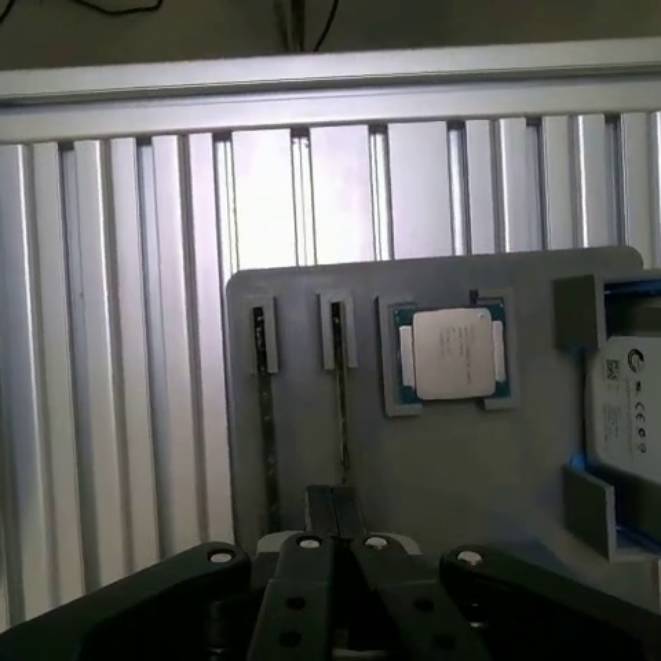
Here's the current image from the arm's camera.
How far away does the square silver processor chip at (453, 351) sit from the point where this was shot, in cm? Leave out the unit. 25.6
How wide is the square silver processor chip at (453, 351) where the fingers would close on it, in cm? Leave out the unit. 3.8
